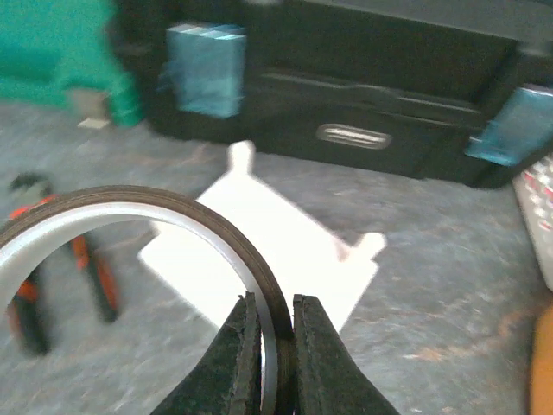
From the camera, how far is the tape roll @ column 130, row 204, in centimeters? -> 10.1 cm
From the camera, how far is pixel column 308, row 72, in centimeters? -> 25.9 cm
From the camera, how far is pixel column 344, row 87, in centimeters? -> 26.4 cm
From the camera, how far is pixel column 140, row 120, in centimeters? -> 35.0 cm
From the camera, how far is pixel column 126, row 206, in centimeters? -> 10.1 cm
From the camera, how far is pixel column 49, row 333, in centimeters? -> 24.5 cm
